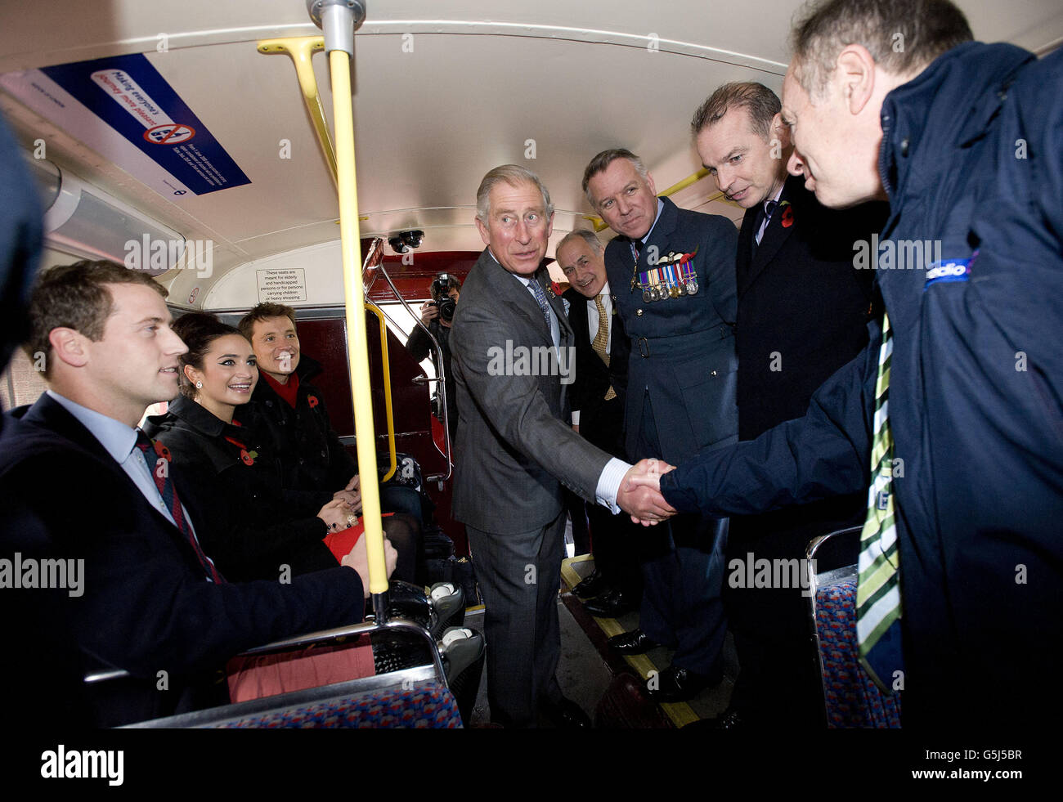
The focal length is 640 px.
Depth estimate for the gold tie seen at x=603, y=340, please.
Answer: Approx. 104.3 inches
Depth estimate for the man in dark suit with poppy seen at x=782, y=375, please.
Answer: Approx. 66.8 inches
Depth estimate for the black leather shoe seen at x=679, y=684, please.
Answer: Approx. 81.1 inches
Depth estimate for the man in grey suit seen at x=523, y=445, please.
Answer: Approx. 69.2 inches
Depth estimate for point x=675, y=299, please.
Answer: Approx. 79.7 inches
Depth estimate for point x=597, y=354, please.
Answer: Approx. 103.6 inches
